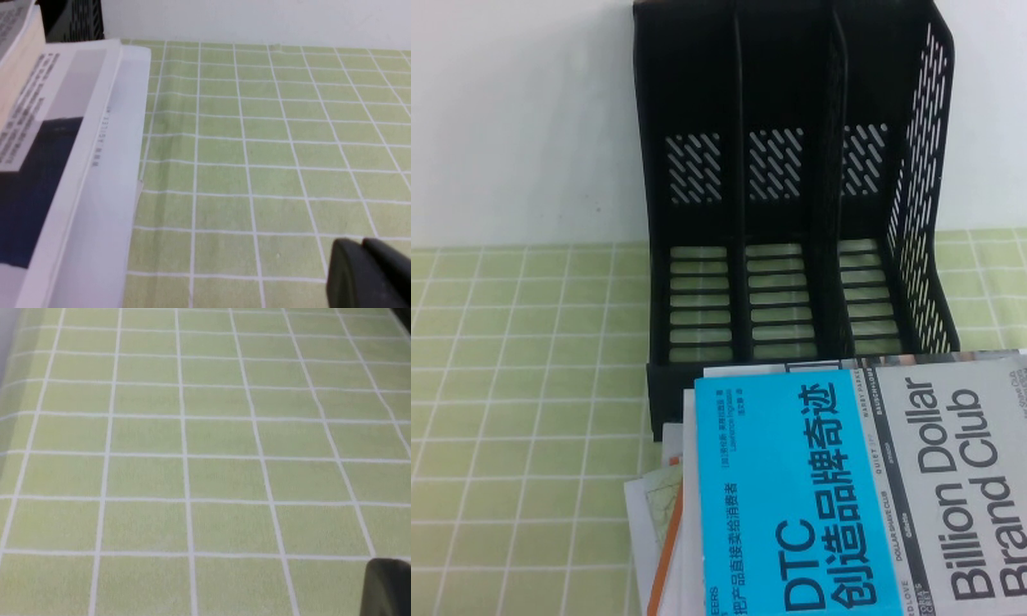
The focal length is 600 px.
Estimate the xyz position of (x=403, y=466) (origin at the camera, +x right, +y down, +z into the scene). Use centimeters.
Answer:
(12.6, 0.2, 39.0)

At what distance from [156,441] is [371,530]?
14.2 cm

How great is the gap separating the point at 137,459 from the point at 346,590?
14.5 centimetres

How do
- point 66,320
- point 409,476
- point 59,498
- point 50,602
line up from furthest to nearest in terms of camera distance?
point 66,320 → point 409,476 → point 59,498 → point 50,602

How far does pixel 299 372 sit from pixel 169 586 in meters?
0.240

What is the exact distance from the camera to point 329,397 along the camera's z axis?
447mm

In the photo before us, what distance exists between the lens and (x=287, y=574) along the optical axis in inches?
12.18

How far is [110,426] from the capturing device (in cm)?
39.7

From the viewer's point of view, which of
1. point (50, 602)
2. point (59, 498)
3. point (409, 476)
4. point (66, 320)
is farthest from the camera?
point (66, 320)

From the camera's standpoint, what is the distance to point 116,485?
351mm

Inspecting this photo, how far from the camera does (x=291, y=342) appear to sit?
0.511 meters

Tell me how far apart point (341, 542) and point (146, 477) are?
117mm

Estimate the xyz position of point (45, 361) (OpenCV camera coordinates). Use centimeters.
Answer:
(-12.3, -7.7, 45.8)

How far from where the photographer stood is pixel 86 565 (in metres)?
0.301

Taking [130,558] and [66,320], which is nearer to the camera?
[130,558]

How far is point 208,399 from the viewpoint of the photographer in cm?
43.3

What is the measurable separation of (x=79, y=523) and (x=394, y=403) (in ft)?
0.830

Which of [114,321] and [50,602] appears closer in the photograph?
[50,602]

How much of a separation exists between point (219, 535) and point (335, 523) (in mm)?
67

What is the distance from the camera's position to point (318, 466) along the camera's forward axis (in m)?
0.382

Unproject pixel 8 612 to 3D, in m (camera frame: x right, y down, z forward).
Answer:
(-0.090, 0.069, 0.275)

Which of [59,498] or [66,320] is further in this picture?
[66,320]

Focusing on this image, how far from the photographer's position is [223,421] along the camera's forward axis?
41.2 centimetres
